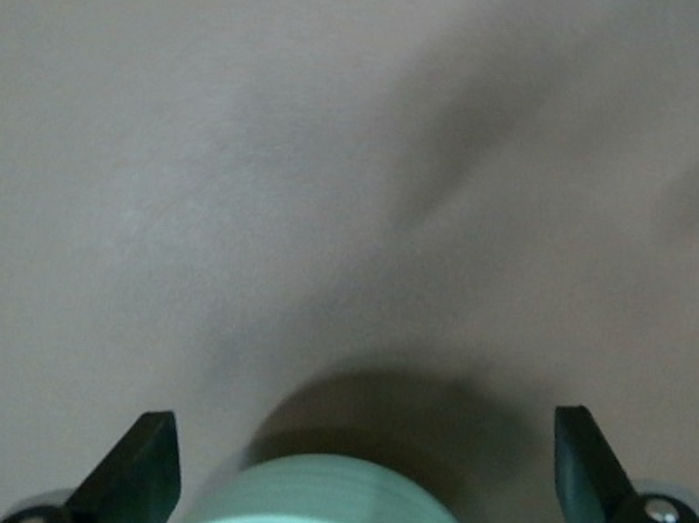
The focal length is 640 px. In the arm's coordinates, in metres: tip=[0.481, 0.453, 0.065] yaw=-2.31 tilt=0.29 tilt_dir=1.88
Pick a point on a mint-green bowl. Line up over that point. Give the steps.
Mint-green bowl: pixel (317, 515)
Spot straight below the gripper: (407, 282)
Offset right in the image: about -0.022 m
Offset up in the image: about -0.052 m
Image right, in the arm's axes = (cos(yaw), sin(yaw)) = (cos(-2.31), sin(-2.31)) = (-0.674, -0.739)
Image up, in the arm's axes = (-sin(yaw), cos(yaw)) = (0.739, -0.674)
Move = offset right * image right + offset up * image up = -0.022 * (-0.674, -0.739) + (-0.052) * (0.739, -0.674) = (-0.024, 0.051) m
Goal = tip + move = (0.481, 0.453) + (-0.024, 0.051) = (0.457, 0.504) m
Distance to move = sqrt((-0.024)^2 + 0.051^2) = 0.056 m
Lined up before the move (within 0.02 m)? 0.056 >= 0.02, so no
